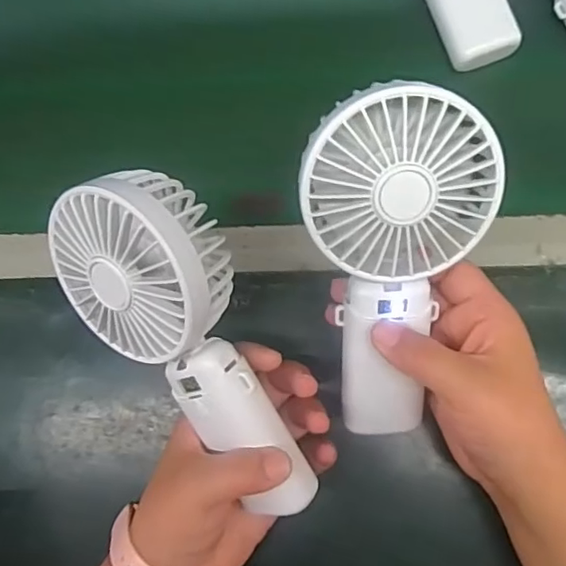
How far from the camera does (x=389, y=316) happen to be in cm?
29.3

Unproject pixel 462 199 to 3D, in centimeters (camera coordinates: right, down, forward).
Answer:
(8.5, -4.0, 27.8)

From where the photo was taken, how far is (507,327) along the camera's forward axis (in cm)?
28.7

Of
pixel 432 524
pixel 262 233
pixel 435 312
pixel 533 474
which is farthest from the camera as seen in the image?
pixel 262 233

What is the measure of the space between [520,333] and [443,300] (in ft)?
0.135

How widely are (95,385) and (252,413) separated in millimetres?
133

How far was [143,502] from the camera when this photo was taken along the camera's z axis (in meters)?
0.300

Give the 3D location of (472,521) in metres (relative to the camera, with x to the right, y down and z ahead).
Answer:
(0.111, 0.140, 0.346)

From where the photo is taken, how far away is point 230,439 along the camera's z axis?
0.289 metres

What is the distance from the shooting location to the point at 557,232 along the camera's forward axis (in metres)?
0.370

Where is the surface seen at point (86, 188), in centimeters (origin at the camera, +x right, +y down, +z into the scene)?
(-8.4, -4.0, 25.2)

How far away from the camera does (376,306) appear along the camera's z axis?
291mm

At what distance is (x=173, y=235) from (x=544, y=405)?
19.4 cm

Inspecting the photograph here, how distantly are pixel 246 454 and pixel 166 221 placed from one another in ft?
0.375

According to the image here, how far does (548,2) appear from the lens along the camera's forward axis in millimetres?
392

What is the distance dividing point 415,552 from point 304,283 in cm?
17.4

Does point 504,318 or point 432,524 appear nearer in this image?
point 504,318

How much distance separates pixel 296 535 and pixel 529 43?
1.152 feet

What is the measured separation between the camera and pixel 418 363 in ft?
0.906

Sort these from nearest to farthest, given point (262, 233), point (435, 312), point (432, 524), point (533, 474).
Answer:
point (533, 474)
point (435, 312)
point (432, 524)
point (262, 233)

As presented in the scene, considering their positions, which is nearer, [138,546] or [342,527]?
[138,546]

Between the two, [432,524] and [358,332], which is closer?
[358,332]

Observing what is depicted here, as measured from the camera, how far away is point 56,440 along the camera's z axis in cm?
36.3
